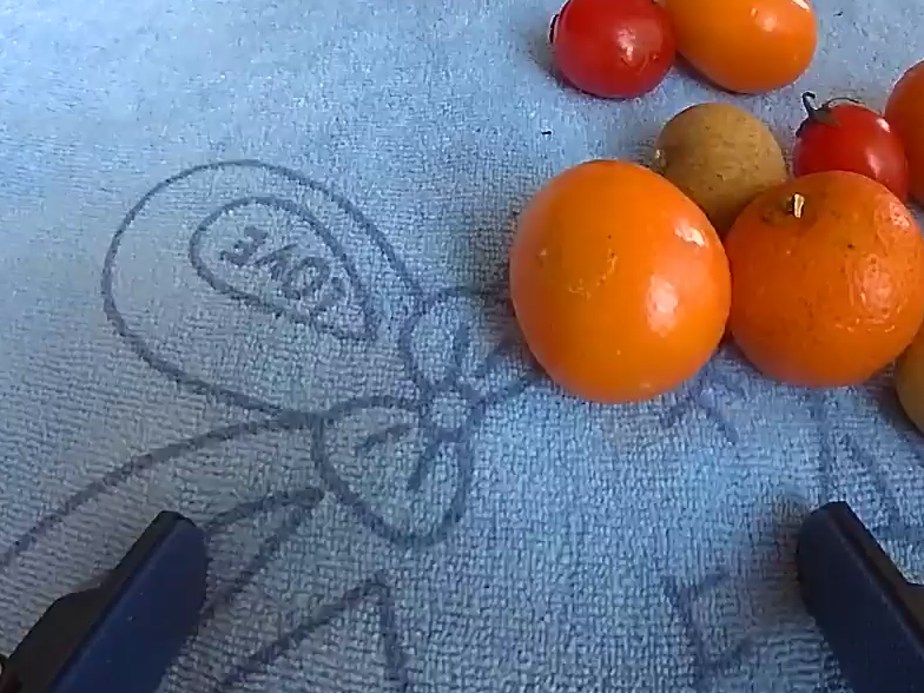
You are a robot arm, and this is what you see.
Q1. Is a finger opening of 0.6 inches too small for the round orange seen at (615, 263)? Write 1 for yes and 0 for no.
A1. 1

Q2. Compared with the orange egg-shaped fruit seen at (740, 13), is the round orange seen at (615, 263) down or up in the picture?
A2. down

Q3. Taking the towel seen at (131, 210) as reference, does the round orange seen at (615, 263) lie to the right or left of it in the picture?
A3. right

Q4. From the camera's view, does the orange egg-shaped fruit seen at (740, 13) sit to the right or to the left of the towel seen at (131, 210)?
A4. right

